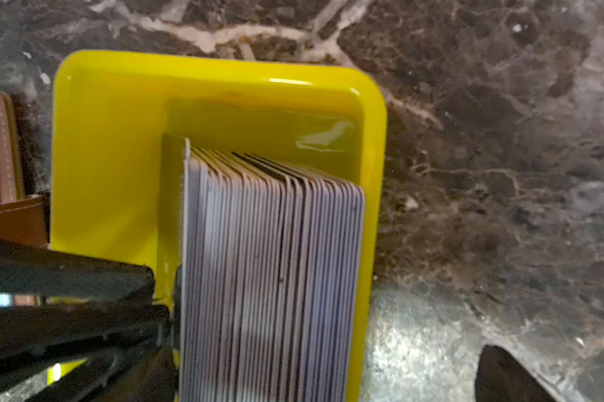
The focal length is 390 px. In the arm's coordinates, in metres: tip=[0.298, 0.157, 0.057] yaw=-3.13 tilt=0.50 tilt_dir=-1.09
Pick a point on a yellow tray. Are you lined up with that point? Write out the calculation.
Yellow tray: at (109, 148)
Where the gripper would land: (319, 365)
Gap right in the image ≈ -0.071 m
Gap up in the image ≈ 0.049 m
Image right, in the arm's axes = (cos(yaw), sin(yaw)) = (cos(-3.13), sin(-3.13)) = (-1.000, -0.012)
Image up, in the arm's axes = (-sin(yaw), cos(yaw)) = (0.012, -1.000)
Move = gap right * image right + gap up * image up = -0.071 * (-1.000, -0.012) + 0.049 * (0.012, -1.000) = (0.072, -0.048) m
Target = tip + move = (0.298, 0.157) + (0.072, -0.048) = (0.370, 0.109) m
Distance to move = sqrt(0.072^2 + (-0.048)^2) = 0.087 m
Lined up (within 0.02 m)? 0.087 >= 0.02, so no
